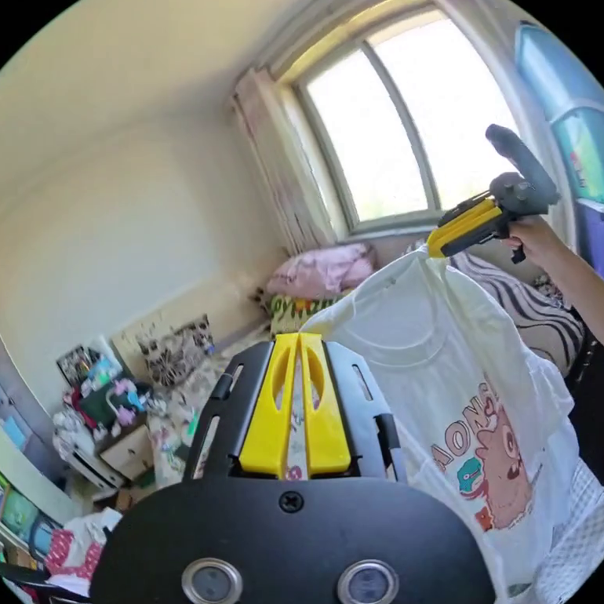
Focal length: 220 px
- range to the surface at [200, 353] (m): 1.7
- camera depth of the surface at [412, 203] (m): 1.5
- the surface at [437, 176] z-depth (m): 1.2
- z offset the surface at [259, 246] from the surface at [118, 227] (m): 0.8
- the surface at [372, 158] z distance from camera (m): 1.5
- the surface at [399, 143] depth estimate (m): 1.3
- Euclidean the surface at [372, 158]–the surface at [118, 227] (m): 2.2
